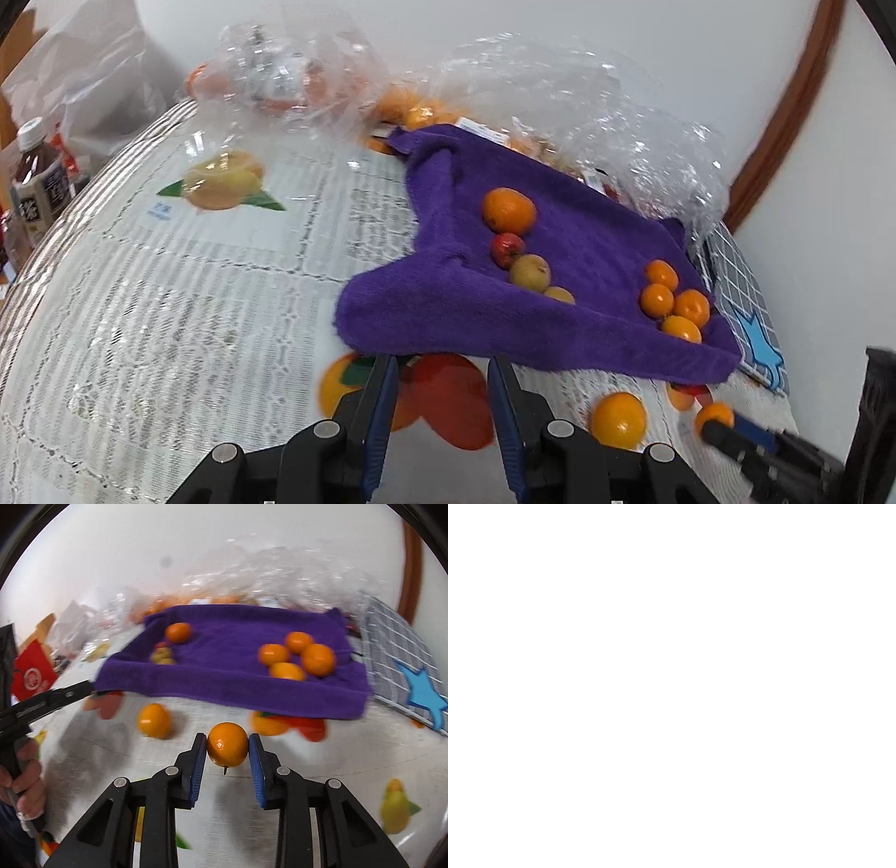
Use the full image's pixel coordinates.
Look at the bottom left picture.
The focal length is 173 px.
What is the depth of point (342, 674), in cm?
18.9
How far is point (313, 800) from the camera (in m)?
0.062
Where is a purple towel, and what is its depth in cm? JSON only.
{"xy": [224, 683], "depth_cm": 16.9}
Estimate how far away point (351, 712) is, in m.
0.147
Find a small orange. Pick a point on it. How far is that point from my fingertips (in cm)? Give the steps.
Where the fingertips would meet: at (228, 741), depth ≈ 12.9 cm
Small orange: at (227, 748), depth ≈ 10.2 cm
Forward = object depth − fingertip depth = 10.2 − 12.9 = -2.7 cm
Right of the fingertips ≈ -0.1 cm
Down from the fingertips ≈ -0.3 cm
Total distance = √(forward² + right² + down²) = √((-2.7)² + (-0.1)² + (-0.3)²) = 2.7 cm
